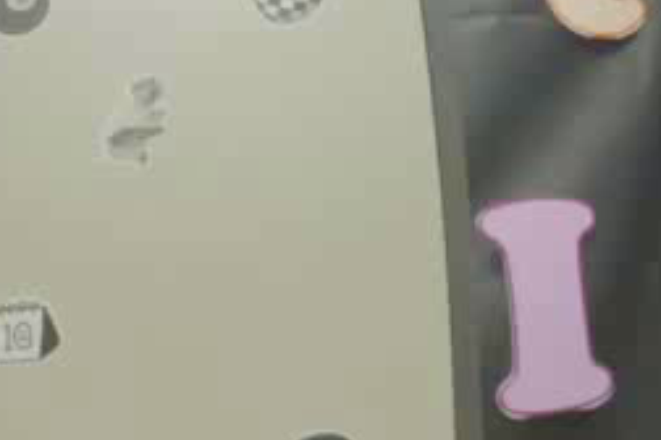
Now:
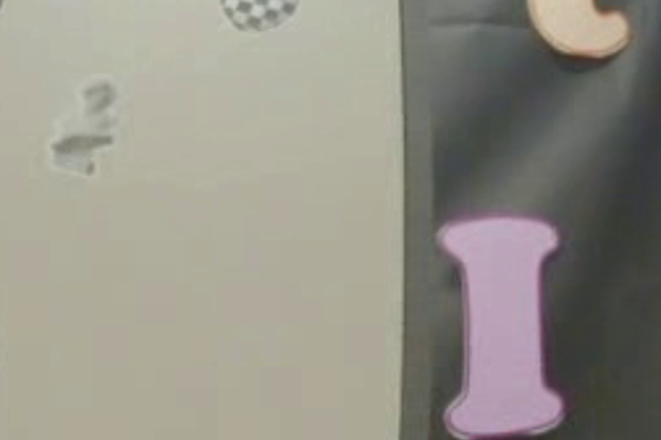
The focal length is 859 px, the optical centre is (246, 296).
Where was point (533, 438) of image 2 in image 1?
[586, 414]
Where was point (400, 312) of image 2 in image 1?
[445, 291]
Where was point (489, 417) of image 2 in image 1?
[540, 396]
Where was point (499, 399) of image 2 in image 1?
[549, 377]
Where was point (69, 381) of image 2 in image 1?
[137, 359]
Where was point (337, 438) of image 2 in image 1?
[394, 410]
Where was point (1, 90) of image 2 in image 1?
[53, 91]
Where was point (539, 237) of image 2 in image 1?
[575, 216]
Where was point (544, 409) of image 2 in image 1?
[594, 385]
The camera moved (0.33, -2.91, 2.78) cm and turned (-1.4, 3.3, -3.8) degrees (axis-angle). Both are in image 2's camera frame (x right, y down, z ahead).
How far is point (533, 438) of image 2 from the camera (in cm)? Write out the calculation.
In image 1: (586, 414)
Lens distortion: too large to triangulate
Depth: about 104.0 cm
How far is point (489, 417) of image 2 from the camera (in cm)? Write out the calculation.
In image 1: (540, 396)
Lens distortion: too large to triangulate
Depth: about 102.5 cm
